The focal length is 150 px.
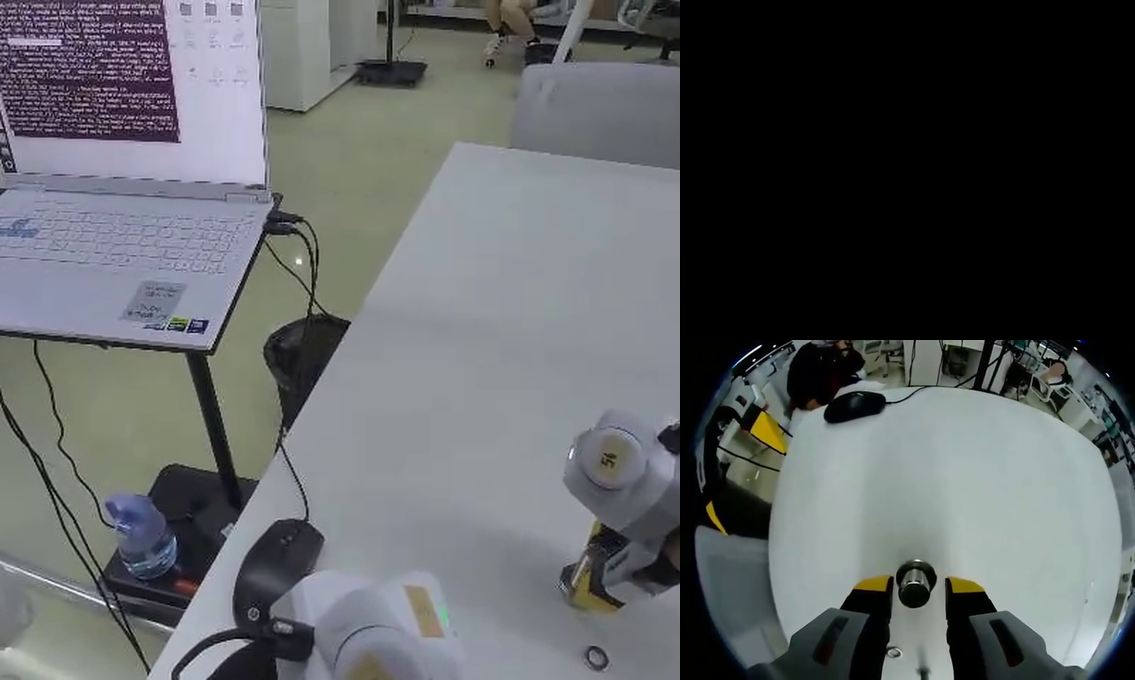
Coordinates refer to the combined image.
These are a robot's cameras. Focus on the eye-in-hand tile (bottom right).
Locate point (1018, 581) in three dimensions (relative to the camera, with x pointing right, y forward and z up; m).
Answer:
(0.126, 0.135, -0.081)

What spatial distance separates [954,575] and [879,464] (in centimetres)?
15.3

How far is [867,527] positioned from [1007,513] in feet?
0.532

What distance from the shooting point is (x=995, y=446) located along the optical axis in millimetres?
180

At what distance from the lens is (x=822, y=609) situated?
0.132 meters

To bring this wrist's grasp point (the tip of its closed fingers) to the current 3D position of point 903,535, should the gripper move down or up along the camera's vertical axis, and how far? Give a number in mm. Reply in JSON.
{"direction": "up", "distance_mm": 40}

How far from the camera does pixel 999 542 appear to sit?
0.148m

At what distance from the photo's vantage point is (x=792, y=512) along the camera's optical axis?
164 millimetres

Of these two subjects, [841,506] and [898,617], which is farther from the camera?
[841,506]

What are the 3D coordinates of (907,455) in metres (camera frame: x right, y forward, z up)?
(-0.006, 0.177, 0.073)

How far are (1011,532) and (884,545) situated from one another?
0.478ft

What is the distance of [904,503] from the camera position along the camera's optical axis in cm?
16.2

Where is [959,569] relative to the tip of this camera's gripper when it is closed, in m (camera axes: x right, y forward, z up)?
(0.044, 0.017, 0.005)

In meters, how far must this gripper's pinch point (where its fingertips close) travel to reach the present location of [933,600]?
0.034

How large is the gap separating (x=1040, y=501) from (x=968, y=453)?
12.8cm

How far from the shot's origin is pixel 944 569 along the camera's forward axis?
14.3cm

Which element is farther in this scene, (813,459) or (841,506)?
(813,459)

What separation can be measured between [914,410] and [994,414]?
145 millimetres

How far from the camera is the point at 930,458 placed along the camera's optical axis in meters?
0.175

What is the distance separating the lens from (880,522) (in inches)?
6.17

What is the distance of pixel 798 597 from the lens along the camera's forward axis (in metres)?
0.134

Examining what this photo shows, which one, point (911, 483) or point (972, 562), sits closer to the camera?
point (972, 562)

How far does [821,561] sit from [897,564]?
3.60 inches

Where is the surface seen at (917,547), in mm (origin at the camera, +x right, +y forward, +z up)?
(4, 150, -34)

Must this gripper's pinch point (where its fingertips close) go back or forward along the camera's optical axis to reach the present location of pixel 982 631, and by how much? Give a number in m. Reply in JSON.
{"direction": "back", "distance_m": 0.083}
